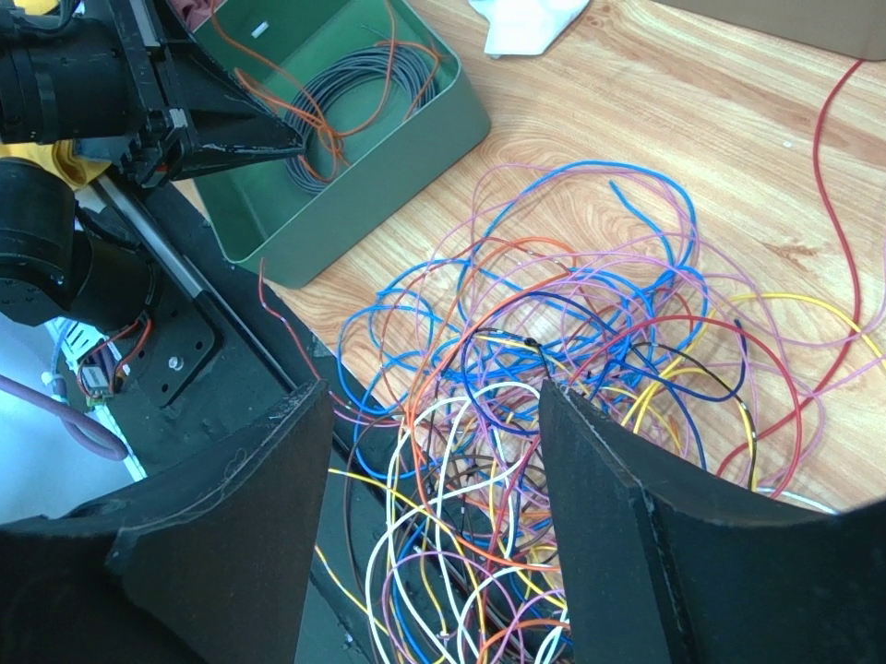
[request] If this photo were rotated 360 degrees, which side would the green tray at pixel (288, 227) be on, left or right?
[reply] left
[request] To tow the green tray at pixel (288, 227) toward the nearer side edge of the picture, do you pull it left?
[reply] yes
